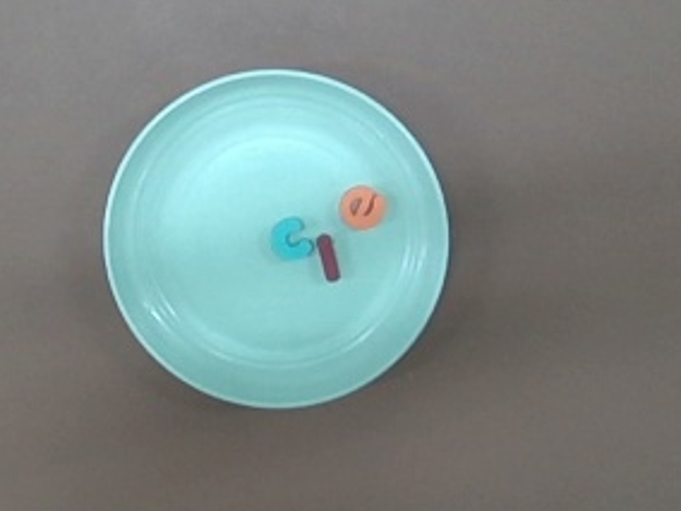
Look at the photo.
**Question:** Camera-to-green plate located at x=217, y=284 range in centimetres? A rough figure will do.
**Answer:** about 55 centimeters

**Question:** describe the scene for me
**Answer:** A light green round plate sits on a plain grey-brown surface. On it are three small letter-like pieces: an orange e, a teal curved one like a c, and a dark red straight bar. The rest of the surface looks empty.

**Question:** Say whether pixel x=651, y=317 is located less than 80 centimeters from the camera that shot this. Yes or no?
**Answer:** yes

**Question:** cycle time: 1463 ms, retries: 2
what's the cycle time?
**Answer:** 1463 ms

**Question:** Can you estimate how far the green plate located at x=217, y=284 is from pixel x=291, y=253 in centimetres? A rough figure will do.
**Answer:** about 5 centimeters

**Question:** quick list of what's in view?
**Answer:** plate, orange e, teal c-shaped piece, dark red bar

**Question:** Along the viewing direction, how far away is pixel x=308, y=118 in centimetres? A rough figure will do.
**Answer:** about 54 centimeters

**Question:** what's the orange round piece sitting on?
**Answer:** It's sitting on the light green plate.

